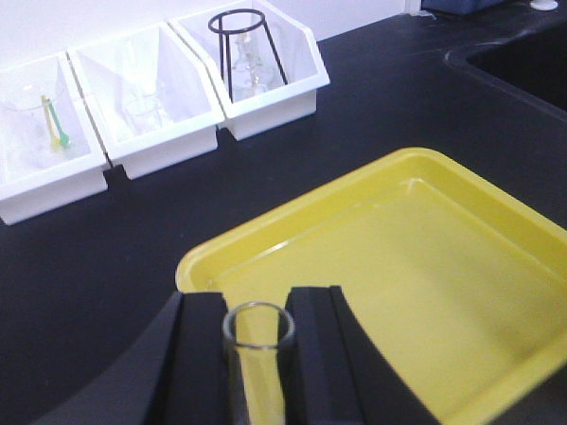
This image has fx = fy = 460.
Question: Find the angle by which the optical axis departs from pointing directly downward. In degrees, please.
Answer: 47

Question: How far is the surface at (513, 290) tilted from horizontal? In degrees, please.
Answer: 2

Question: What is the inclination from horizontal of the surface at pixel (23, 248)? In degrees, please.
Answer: 0

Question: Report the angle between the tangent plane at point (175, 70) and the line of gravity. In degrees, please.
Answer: 10

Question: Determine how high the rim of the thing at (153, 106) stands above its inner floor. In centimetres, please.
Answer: 10.3

